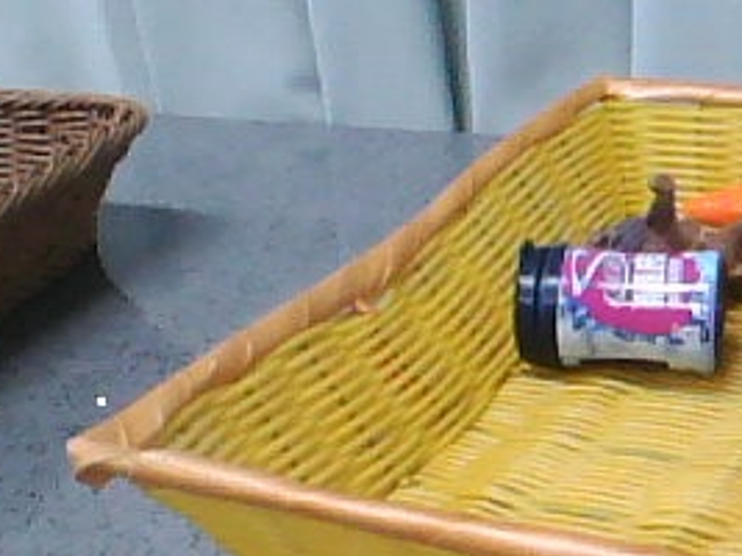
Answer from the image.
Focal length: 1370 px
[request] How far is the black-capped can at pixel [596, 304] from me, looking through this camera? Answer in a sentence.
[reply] In camera coordinates, the black-capped can at pixel [596, 304] has a depth of 511 mm.
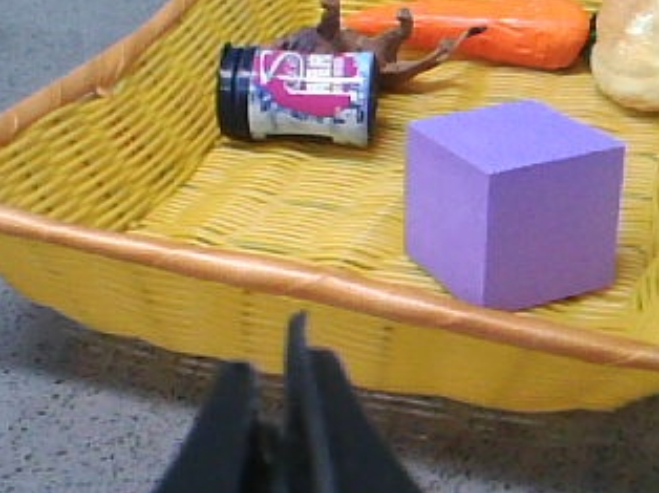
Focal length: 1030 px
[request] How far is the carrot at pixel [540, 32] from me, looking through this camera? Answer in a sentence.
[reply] In camera coordinates, the carrot at pixel [540, 32] has a depth of 589 mm.
